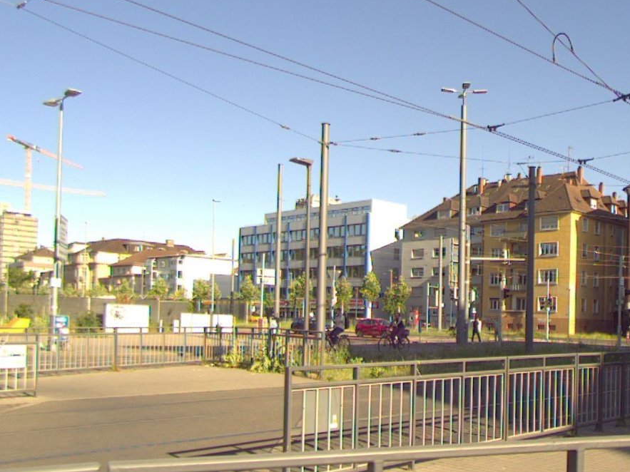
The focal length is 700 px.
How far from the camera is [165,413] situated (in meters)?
9.60

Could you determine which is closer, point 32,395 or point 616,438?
point 616,438

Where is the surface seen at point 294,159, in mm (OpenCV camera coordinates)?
(-402, -1632, 16127)

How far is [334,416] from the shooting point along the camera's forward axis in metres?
5.55

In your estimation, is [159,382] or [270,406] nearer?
[270,406]

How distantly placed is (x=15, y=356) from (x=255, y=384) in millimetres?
4052

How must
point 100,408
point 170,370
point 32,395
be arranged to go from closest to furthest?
point 100,408 → point 32,395 → point 170,370

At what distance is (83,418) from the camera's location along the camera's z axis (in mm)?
9142

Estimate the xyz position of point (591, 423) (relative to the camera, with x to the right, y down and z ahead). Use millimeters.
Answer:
(3456, 2246, 8276)

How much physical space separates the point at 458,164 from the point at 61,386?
31.3 metres

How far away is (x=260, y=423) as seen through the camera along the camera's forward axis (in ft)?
29.0

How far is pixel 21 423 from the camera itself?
29.0ft

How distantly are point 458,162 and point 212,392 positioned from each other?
3084cm

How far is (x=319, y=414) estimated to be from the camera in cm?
543

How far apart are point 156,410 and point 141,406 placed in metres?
0.42

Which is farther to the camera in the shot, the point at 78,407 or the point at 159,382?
the point at 159,382

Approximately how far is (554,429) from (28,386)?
28.0 feet

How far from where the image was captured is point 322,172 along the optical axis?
19720 millimetres

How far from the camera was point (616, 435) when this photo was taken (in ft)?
24.8

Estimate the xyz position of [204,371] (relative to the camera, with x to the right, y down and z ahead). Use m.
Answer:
(-2.28, 2.77, 15.01)

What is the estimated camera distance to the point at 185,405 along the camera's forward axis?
33.8 ft

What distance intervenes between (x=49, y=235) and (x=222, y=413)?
18810 mm

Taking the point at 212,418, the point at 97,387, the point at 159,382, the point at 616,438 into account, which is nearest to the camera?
the point at 616,438
